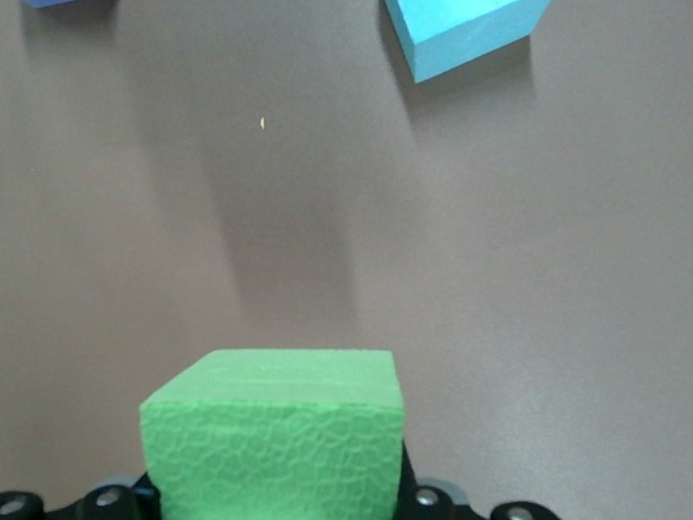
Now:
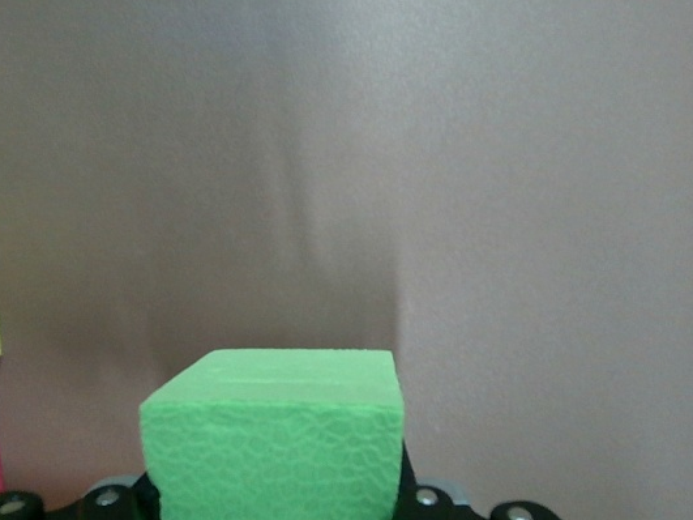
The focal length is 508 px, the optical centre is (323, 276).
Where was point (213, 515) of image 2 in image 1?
moved
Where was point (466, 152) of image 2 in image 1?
out of view
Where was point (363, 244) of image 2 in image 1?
out of view
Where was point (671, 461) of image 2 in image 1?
out of view
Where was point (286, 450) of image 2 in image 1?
moved
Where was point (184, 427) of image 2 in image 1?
moved
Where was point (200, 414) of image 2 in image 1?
moved
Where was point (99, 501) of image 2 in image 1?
on the gripper
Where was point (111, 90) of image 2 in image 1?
out of view
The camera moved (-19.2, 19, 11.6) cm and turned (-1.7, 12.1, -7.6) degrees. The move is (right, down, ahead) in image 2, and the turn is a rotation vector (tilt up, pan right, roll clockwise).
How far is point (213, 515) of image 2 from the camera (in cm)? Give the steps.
Same point in image 1: it moved, so can't triangulate
Depth ≈ 11.2 cm
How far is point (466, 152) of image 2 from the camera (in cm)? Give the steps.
Same point in image 1: out of view, so can't triangulate
Depth ≈ 17.9 cm
